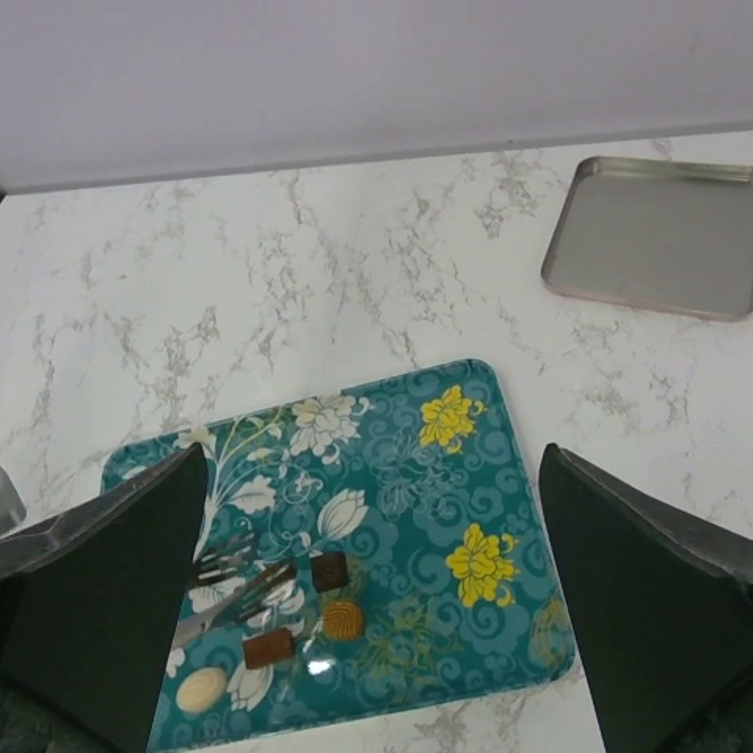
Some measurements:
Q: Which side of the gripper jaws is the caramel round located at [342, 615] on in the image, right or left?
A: left
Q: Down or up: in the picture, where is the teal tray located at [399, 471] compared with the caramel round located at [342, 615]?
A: up
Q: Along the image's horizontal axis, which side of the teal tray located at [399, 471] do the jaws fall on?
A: left
